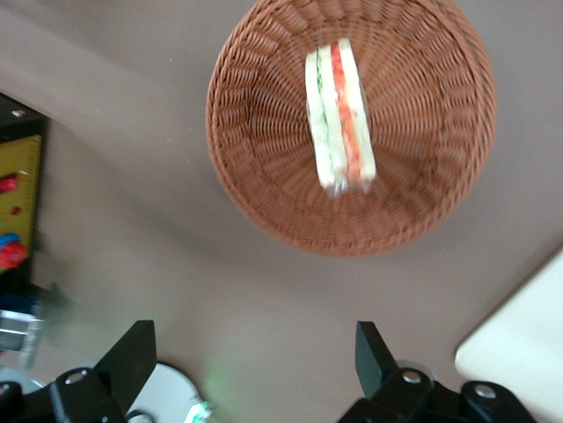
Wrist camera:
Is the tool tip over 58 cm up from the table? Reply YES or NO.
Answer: NO
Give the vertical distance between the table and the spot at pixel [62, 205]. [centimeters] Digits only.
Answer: 0.0
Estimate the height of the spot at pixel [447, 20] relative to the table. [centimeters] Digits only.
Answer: 6.0
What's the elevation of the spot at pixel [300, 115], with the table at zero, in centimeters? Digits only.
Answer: 2.0
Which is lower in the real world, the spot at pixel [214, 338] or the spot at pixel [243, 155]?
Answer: spot at pixel [214, 338]
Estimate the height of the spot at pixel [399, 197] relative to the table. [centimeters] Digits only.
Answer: 1.7
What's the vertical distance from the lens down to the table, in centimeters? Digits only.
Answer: 41.9
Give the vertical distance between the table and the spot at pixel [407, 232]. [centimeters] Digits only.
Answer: 5.5
